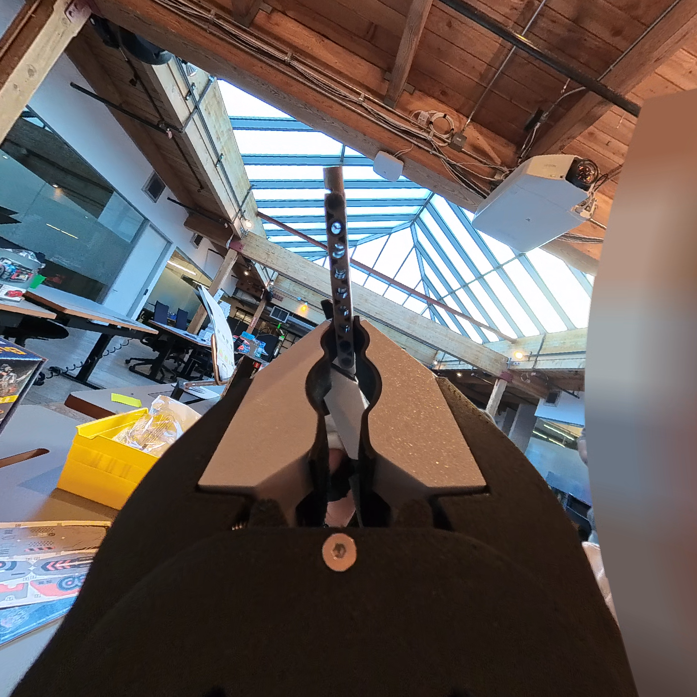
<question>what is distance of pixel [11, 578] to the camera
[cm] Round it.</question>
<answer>31 cm</answer>
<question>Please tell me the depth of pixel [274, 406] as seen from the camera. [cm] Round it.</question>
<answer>9 cm</answer>
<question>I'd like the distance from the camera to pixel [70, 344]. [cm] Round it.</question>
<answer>406 cm</answer>
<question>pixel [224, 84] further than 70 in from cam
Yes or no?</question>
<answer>Yes</answer>
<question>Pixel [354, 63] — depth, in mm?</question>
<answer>2324 mm</answer>
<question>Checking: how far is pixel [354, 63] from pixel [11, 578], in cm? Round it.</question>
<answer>324 cm</answer>
